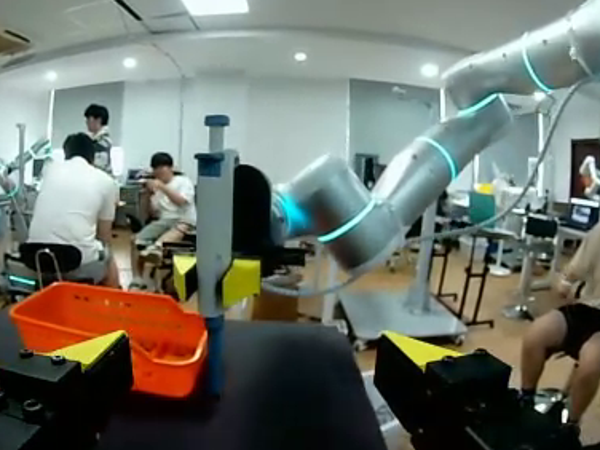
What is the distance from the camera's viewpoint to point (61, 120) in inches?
189.17

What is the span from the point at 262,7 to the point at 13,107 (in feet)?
14.93

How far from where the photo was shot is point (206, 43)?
3.54 metres

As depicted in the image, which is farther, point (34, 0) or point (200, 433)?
point (34, 0)

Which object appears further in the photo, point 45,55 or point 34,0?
point 45,55

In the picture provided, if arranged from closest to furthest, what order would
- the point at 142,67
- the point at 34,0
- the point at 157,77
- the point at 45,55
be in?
the point at 34,0 < the point at 45,55 < the point at 142,67 < the point at 157,77

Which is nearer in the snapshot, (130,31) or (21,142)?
(21,142)

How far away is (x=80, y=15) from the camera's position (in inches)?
93.15

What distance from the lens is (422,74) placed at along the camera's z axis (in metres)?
4.50

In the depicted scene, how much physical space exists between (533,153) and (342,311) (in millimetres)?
5550

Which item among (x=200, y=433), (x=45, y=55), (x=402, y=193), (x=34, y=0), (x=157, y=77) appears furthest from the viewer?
(x=157, y=77)

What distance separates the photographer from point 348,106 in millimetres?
5190

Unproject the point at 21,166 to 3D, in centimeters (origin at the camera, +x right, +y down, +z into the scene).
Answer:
(-243.2, -50.5, 221.3)

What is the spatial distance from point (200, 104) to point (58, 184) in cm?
409.0

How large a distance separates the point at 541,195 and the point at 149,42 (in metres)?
5.72

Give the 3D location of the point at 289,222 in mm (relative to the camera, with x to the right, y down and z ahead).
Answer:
(-14, -3, 480)

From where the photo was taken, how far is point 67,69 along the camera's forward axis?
3.67 m

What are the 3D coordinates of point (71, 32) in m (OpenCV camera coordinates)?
(-2.510, -2.197, 2.716)

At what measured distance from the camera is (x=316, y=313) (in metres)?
2.45

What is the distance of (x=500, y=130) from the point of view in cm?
54.7

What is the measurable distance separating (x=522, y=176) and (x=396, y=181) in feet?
21.00

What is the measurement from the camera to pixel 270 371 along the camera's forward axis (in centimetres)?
46.9

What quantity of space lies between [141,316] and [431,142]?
56.4 cm
